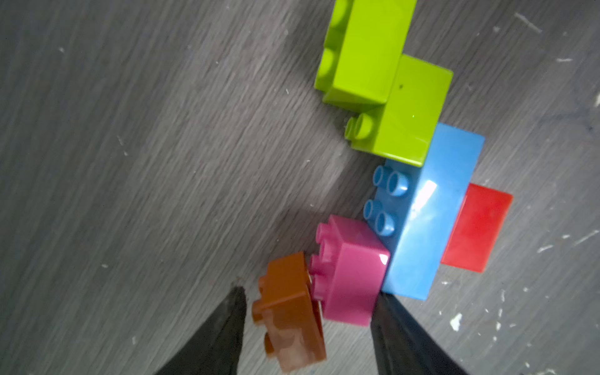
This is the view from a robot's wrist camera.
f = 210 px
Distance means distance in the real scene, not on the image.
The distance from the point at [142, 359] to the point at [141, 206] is 8.1 centimetres.
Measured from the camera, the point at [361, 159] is 10.3 centimetres away.
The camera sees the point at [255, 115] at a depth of 9.6 centimetres.
